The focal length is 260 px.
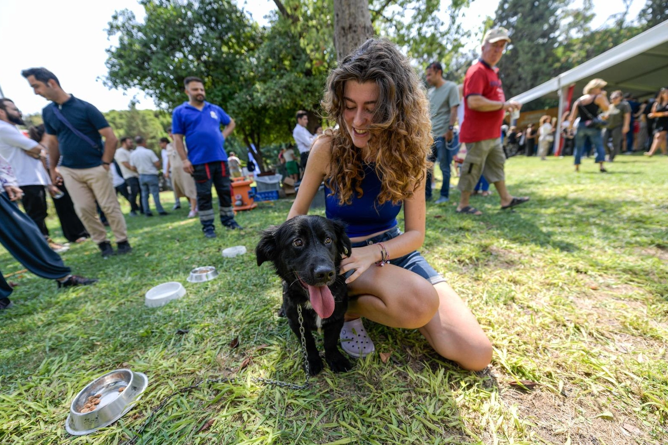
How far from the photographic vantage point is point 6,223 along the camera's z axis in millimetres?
2760

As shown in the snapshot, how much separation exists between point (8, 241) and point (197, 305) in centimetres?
216

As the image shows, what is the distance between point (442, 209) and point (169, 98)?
1232cm

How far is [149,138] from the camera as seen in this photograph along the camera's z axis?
140ft

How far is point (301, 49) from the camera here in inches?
417

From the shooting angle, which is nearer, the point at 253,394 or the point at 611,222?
the point at 253,394

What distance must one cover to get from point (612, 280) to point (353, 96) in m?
3.06

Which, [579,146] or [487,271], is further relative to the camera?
[579,146]

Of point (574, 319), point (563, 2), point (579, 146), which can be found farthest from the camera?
point (563, 2)

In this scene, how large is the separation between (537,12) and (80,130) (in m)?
46.5

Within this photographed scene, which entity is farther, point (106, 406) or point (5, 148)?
point (5, 148)

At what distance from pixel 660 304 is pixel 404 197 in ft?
7.55

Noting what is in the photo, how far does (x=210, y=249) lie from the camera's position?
4418 mm

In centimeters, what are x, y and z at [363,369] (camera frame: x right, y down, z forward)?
(21, 102, 182)

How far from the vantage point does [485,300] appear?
2.41m

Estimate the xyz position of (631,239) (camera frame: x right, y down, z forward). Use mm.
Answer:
(3724, 210, 3277)

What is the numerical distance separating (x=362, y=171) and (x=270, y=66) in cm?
1128

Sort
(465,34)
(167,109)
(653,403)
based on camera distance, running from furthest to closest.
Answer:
(167,109), (465,34), (653,403)

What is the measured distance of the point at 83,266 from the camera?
425 centimetres

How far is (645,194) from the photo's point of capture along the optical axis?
4973mm

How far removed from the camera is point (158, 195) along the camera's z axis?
8547 millimetres

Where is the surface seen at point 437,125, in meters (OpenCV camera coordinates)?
(2.19, -2.05, 5.54)

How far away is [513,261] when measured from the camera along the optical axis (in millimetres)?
3098
